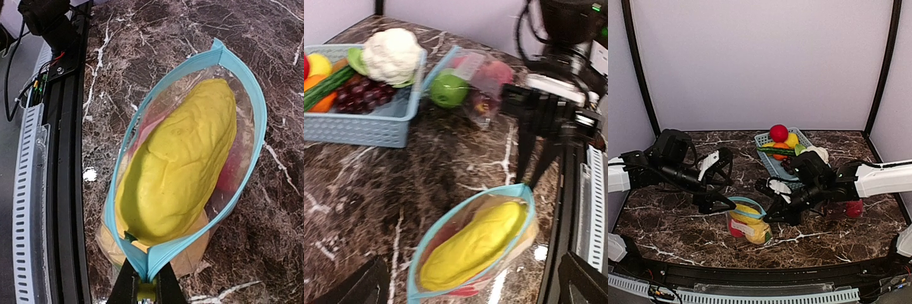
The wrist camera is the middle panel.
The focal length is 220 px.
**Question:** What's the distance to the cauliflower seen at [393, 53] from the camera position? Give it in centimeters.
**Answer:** 33.2 centimeters

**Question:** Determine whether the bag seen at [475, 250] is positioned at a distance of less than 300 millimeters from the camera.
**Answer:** Yes

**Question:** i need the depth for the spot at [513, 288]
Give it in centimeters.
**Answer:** 26.7 centimeters

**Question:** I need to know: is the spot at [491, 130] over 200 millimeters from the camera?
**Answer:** Yes

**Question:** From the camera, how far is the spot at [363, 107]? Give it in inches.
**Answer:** 14.7 inches

